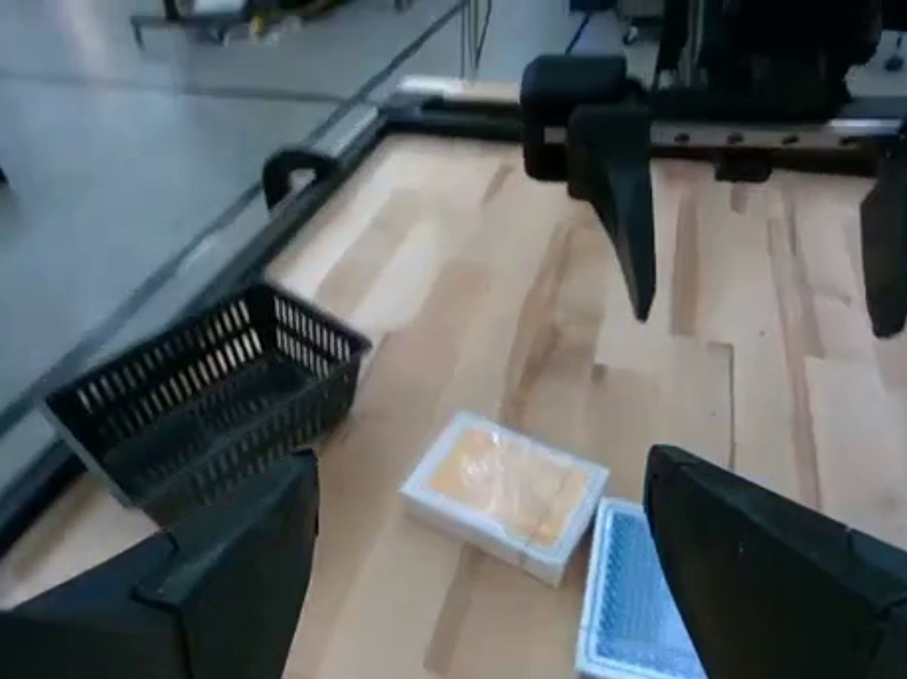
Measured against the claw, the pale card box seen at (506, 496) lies right.
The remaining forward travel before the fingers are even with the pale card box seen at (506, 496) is 19 cm.
